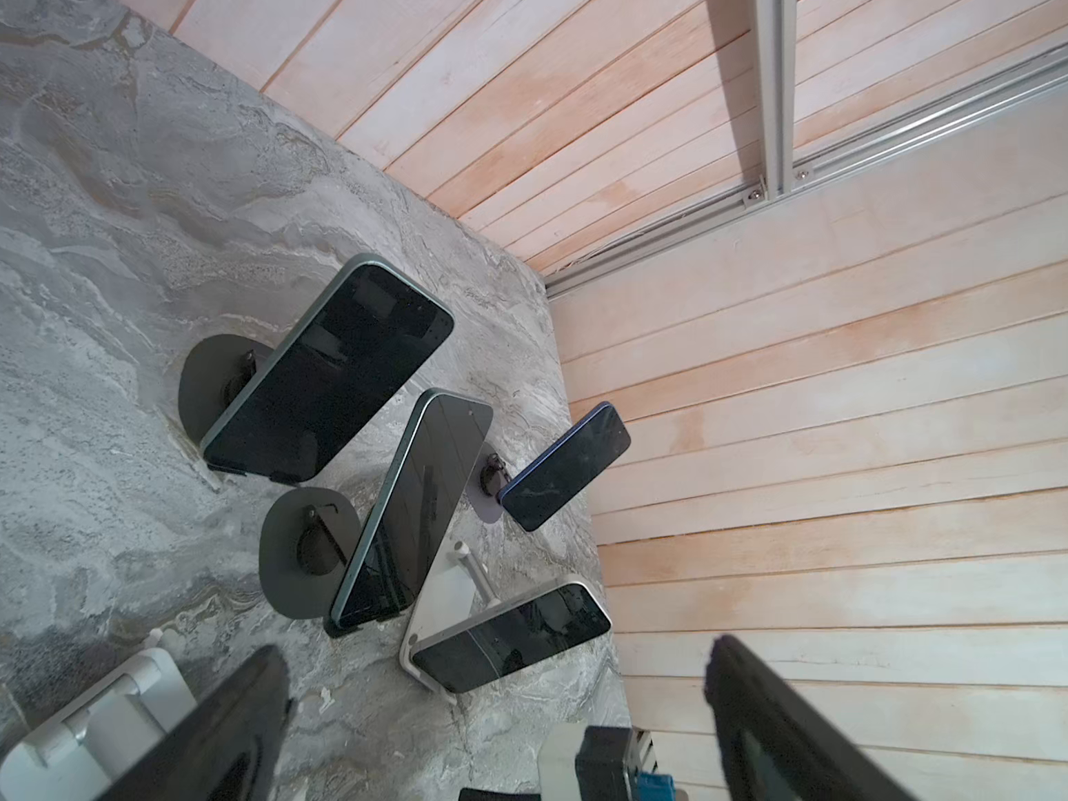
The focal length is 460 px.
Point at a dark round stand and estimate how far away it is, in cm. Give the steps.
Position in the image: (223, 362)
Edge pixels: (179, 416), (243, 336)
Apparent size = √((243 - 179)² + (416 - 336)²) = 102 px
Actual size ≈ 6.5 cm
Depth = focal length × actual size / apparent size = 460 × 6.5 / 102 = 29.3 cm
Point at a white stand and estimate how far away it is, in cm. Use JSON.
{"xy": [457, 578], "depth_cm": 45.0}
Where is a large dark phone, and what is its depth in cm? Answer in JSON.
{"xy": [374, 325], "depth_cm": 23.9}
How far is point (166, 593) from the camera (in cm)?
25.0
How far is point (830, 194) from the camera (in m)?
0.666
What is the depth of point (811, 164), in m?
0.657
